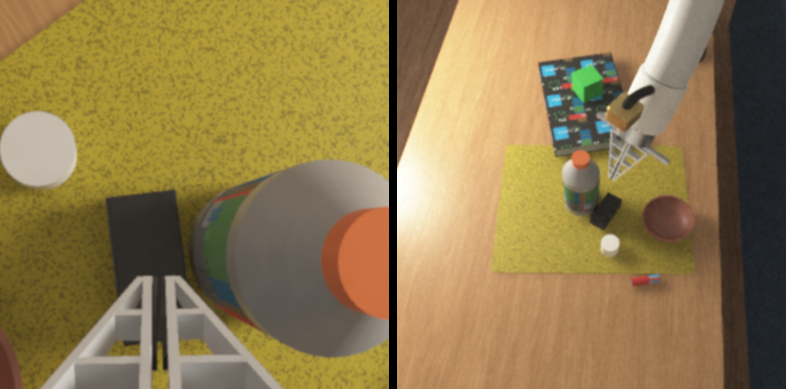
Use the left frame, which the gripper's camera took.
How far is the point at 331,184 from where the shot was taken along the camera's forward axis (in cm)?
20.9

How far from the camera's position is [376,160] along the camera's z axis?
33.3 centimetres

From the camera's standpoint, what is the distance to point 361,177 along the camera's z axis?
0.709ft

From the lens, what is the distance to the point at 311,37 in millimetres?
332

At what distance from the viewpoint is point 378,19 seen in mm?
338

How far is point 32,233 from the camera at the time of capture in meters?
0.30

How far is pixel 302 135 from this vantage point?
1.076 ft
